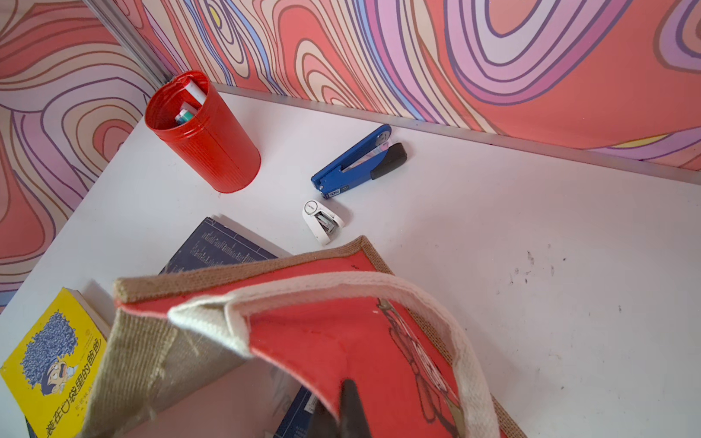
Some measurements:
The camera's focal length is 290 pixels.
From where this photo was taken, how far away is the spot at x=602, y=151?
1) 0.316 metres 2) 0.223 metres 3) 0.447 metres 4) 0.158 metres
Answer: 3)
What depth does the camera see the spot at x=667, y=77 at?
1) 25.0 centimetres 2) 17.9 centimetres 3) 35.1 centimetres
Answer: 3)
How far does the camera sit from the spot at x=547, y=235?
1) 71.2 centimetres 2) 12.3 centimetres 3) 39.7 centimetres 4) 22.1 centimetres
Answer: 3)
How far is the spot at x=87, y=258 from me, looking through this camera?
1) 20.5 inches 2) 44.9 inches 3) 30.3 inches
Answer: 1)
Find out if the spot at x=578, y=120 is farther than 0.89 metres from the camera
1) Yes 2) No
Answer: 2)
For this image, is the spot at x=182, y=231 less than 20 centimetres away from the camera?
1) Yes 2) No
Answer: 2)
